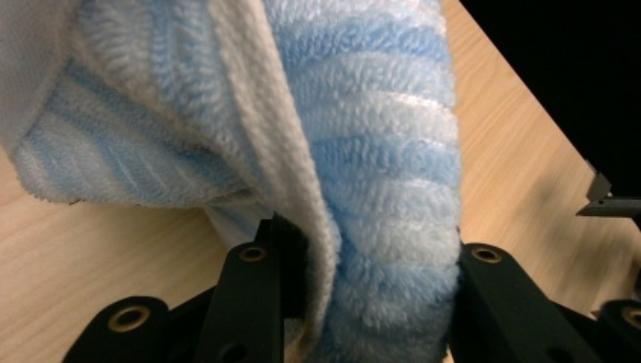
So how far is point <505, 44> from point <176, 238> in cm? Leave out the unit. 43.9
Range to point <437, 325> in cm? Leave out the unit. 6.6
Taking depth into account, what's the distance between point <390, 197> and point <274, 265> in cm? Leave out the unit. 2.9
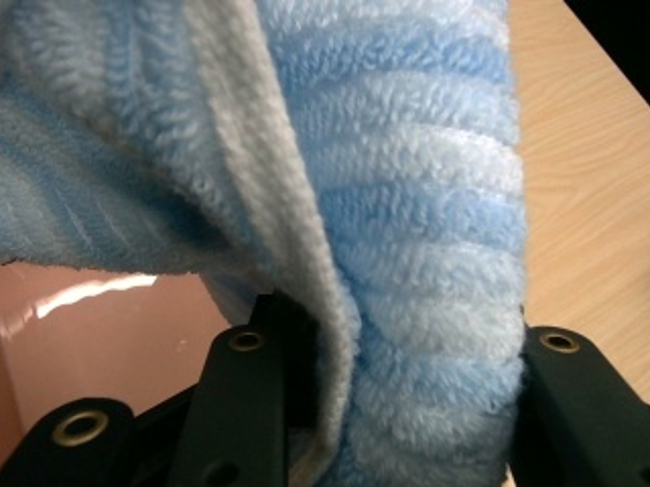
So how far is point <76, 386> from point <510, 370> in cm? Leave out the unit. 26.0
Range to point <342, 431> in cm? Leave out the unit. 7.2
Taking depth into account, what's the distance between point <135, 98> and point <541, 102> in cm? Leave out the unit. 51.9
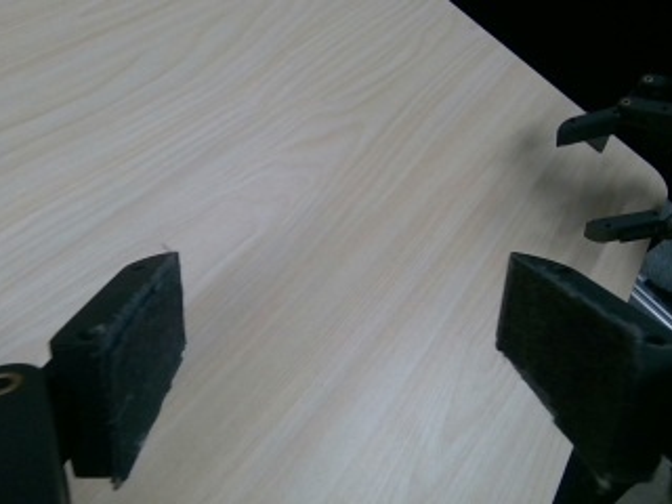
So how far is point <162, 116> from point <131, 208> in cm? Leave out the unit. 7.1
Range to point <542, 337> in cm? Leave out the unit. 8.7
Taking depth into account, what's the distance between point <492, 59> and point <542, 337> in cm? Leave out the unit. 42.2
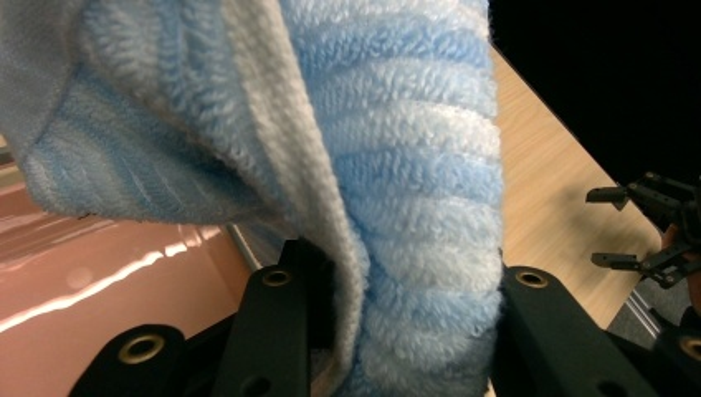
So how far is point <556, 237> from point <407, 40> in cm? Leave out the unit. 45.9
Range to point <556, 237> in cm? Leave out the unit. 44.4
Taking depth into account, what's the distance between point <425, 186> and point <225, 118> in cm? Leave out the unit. 3.8
